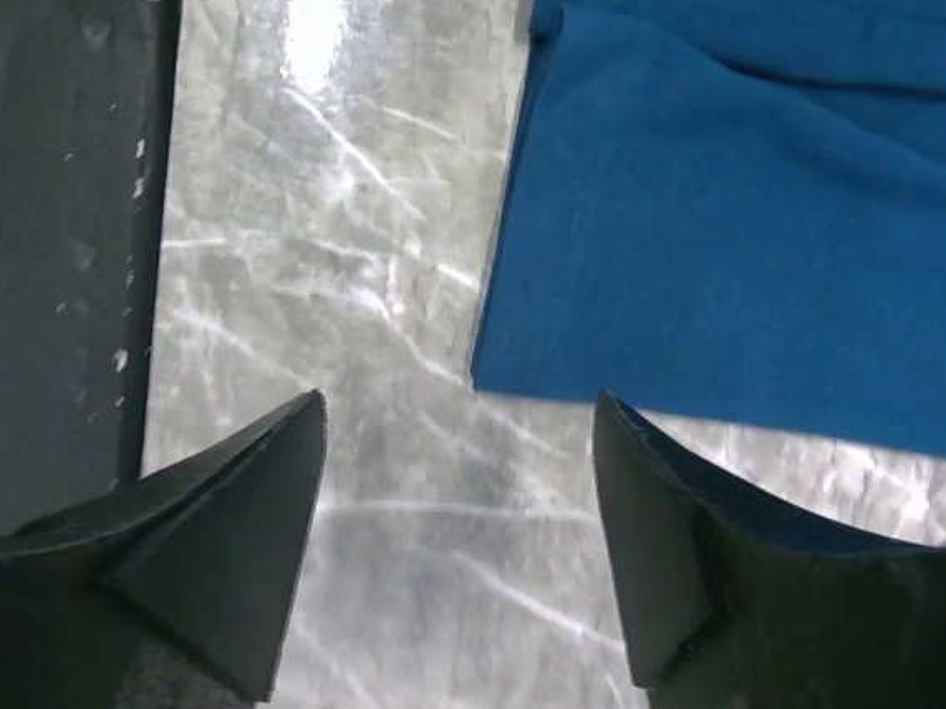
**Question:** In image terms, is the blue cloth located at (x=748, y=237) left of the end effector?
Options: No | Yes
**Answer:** No

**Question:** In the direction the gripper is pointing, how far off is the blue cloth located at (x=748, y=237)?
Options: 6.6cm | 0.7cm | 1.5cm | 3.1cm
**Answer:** 6.6cm

